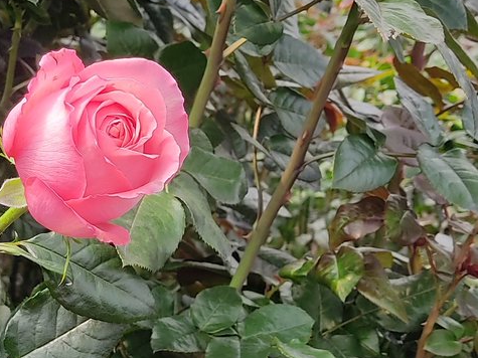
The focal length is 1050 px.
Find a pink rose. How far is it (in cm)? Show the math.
Position in the image: (96, 141)
Edges: (37, 220), (153, 63)
Apparent size = sqrt((153 - 37)^2 + (220 - 63)^2) = 195 px
Physical size ≈ 6.7 cm
Depth = focal length * physical size / apparent size = 1050 * 6.7 / 195 = 36.1 cm
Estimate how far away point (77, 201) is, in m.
0.353
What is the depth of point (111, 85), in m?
0.366
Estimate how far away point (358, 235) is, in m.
0.578
